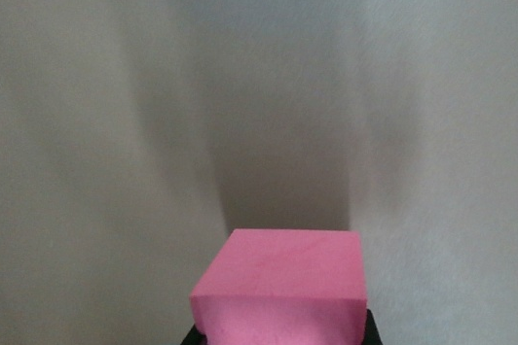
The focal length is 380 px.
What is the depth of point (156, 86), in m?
0.20
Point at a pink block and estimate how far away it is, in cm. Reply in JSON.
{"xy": [279, 299], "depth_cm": 12.4}
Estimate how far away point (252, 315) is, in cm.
12.6
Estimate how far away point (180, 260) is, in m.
0.22
